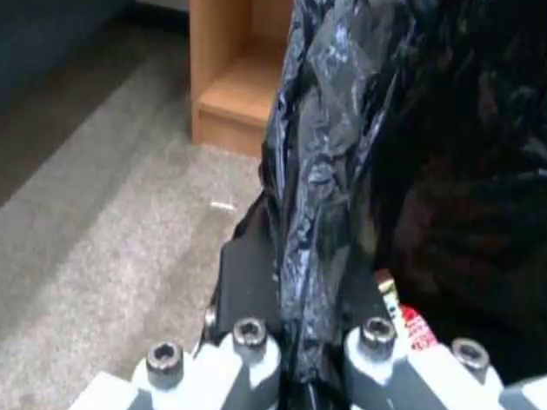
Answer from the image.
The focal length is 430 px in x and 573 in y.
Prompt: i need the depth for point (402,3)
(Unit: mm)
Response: 132 millimetres

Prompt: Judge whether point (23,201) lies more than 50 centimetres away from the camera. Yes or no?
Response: yes

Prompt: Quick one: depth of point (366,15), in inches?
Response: 5.0 inches

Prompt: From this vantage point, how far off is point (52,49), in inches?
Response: 21.6 inches

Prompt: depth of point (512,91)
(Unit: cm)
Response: 17.7 centimetres

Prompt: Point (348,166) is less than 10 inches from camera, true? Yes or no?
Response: yes

